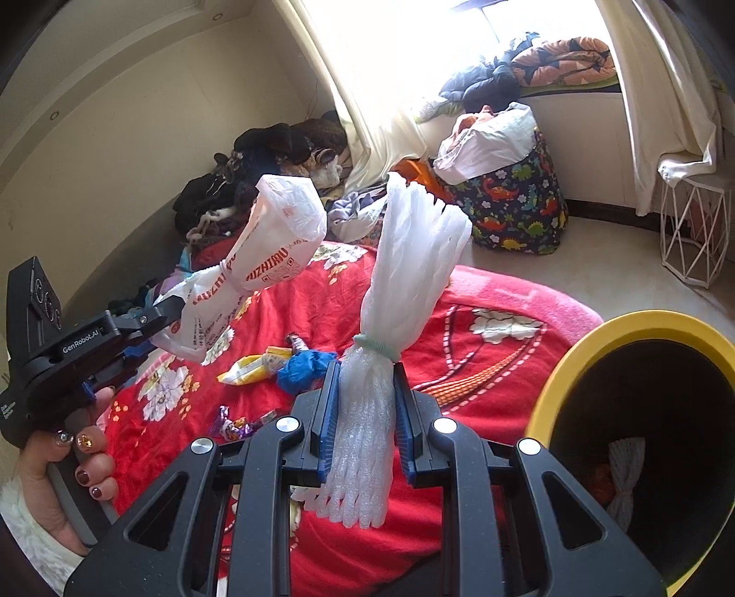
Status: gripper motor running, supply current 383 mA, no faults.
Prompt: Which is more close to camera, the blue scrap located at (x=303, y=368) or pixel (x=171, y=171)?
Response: The blue scrap located at (x=303, y=368).

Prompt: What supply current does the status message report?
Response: 383 mA

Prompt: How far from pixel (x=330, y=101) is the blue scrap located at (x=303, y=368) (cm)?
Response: 216.8 cm.

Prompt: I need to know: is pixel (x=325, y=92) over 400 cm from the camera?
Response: No.

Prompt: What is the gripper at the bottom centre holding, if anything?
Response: It is holding a bundle of white foam netting tied around the middle.

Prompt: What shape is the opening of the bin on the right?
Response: The bin's opening is round.

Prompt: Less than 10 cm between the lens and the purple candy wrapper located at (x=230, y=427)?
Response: No.

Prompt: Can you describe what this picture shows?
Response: A cluttered room where two grippers, one of them held by a hand, are picking up packaging and scraps from a red floral cover beside a yellow-rimmed bin.

